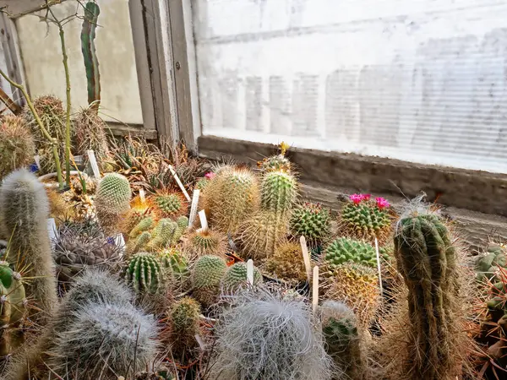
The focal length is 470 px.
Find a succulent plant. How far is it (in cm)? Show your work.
Position in the image: (83, 249)
Opposite edges: (52, 251), (120, 247)
Size in pixels = √((120 - 52)² + (251 - 247)²) = 68 px
Physical size ≈ 11.8 cm
Depth = focal length × physical size / size in pixels = 470 × 11.8 / 68 = 81.6 cm
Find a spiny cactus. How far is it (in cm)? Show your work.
Position in the image: (231, 198)
Opposite edges: (220, 230), (242, 168)
Size in pixels = √((242 - 220)² + (230 - 168)²) = 66 px
Physical size ≈ 14.4 cm
Depth = focal length × physical size / size in pixels = 470 × 14.4 / 66 = 102.5 cm
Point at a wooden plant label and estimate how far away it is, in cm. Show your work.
Position in the image: (378, 265)
Opposite edges: (375, 237), (381, 294)
Size in pixels = √((381 - 375)² + (294 - 237)²) = 57 px
Physical size ≈ 9.8 cm
Depth = focal length × physical size / size in pixels = 470 × 9.8 / 57 = 80.8 cm
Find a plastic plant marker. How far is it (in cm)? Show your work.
Position in the image: (306, 257)
Opposite edges: (302, 236), (310, 281)
Size in pixels = √((310 - 302)² + (281 - 236)²) = 46 px
Physical size ≈ 8.1 cm
Depth = focal length × physical size / size in pixels = 470 × 8.1 / 46 = 82.8 cm
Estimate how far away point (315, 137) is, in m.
1.12
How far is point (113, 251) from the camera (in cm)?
83.3
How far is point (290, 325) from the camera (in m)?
0.52
